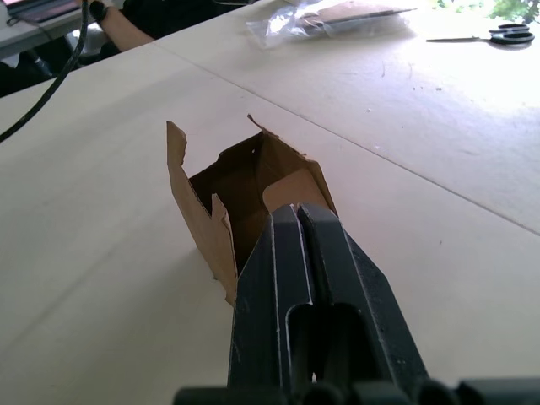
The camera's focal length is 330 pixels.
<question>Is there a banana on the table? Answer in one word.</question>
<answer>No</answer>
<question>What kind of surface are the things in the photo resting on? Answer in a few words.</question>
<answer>A pale, light-coloured tabletop</answer>
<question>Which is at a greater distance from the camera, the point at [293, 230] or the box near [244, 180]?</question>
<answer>The box near [244, 180] lies farther out.</answer>
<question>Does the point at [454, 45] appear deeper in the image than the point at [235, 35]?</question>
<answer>no</answer>
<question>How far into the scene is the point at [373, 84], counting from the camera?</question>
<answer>14.7 in.</answer>
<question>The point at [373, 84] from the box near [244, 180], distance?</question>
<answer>Looks like 9.3 in.</answer>
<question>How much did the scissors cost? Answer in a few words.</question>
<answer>Can't tell from the photo</answer>
